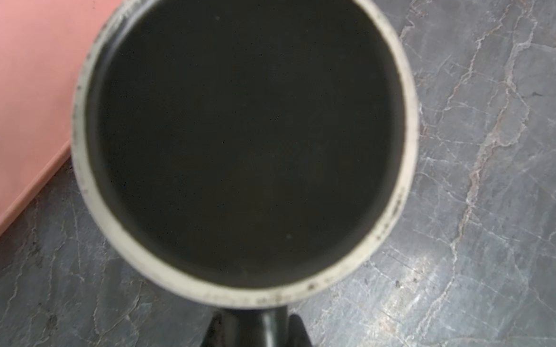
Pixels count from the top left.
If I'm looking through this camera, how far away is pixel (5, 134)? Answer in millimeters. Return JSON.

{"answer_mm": 154}

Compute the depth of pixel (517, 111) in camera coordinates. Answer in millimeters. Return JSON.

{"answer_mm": 183}

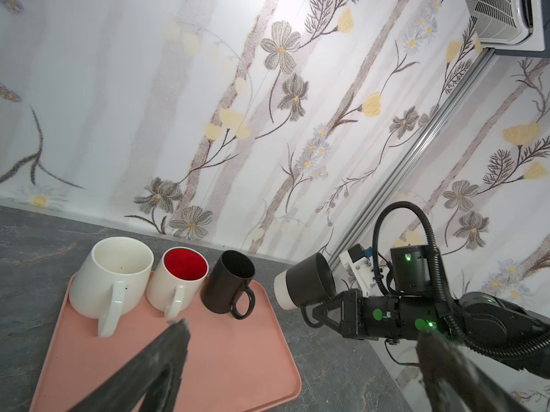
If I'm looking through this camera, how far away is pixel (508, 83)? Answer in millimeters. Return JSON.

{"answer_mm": 641}

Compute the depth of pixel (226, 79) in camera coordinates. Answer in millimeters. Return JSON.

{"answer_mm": 524}

